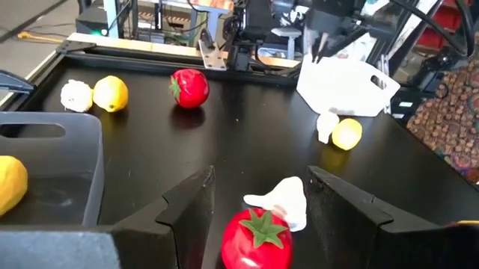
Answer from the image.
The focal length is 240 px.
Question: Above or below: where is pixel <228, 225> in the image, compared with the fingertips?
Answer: below

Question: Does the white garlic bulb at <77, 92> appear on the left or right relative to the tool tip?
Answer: left

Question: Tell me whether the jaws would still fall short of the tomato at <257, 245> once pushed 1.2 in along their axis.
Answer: yes

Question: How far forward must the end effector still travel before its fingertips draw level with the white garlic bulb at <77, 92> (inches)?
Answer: 10.0 in

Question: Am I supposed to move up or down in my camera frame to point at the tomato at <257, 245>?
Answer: down

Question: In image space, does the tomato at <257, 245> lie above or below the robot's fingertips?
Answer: below

